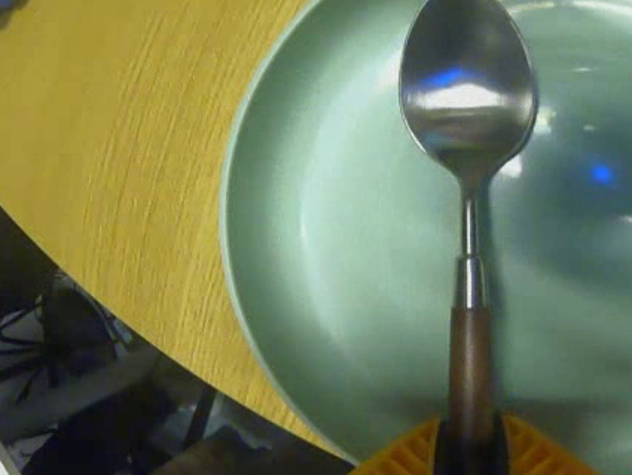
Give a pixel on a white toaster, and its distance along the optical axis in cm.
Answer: Not visible.
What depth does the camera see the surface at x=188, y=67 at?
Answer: ~20.1 cm.
